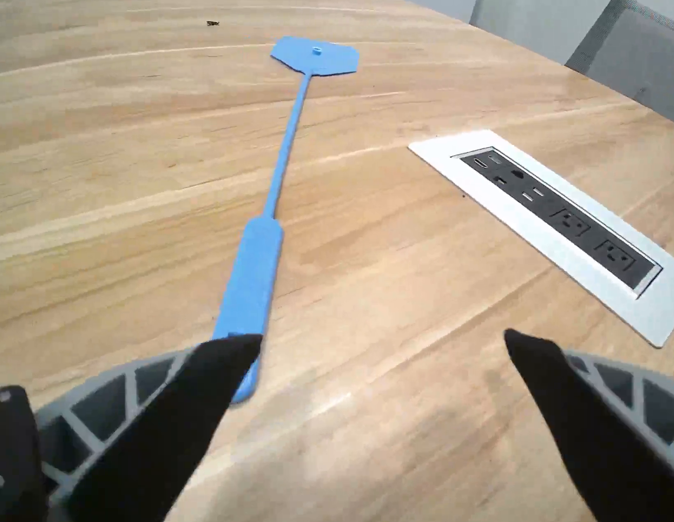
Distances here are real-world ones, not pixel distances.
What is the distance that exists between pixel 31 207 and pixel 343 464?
227 mm

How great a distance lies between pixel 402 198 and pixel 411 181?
0.03m

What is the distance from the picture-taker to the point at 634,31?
741 mm

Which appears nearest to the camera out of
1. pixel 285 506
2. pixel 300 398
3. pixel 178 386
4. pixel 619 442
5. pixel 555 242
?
pixel 619 442

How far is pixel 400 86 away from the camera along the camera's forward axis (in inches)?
17.85

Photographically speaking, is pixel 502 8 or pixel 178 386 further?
pixel 502 8

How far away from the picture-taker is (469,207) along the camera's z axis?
0.29 m

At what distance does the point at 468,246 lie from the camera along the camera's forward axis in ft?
0.85

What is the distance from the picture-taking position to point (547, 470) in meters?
0.16

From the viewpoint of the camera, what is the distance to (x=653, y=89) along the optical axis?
28.28 inches

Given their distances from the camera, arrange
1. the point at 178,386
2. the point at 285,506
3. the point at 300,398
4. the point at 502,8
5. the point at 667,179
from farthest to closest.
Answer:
1. the point at 502,8
2. the point at 667,179
3. the point at 300,398
4. the point at 285,506
5. the point at 178,386

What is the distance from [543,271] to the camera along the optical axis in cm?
25.2

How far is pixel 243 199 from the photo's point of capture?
0.859 ft

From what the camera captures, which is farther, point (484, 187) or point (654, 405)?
point (484, 187)

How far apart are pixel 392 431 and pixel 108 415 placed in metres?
0.12

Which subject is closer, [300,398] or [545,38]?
[300,398]

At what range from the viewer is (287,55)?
46.0cm

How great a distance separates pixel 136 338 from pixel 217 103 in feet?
0.80

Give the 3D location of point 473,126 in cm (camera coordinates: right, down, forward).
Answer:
(14.2, -14.3, 40.2)

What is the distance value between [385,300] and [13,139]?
0.29 meters

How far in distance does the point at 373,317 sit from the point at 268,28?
499 millimetres

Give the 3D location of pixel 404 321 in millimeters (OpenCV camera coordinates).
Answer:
(34, 32, 209)

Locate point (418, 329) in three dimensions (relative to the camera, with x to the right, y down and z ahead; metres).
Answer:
(0.041, 0.035, 0.206)
